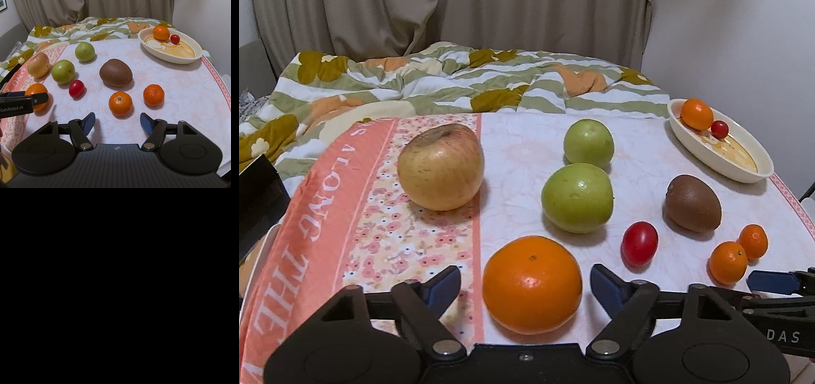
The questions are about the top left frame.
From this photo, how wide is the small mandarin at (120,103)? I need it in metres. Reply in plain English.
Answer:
Around 0.035 m across.
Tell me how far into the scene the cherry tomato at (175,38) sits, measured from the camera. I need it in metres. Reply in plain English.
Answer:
0.278 m or so.
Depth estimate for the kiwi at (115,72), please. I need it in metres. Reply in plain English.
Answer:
0.185 m or so.
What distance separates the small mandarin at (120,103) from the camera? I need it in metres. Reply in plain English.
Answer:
0.153 m.
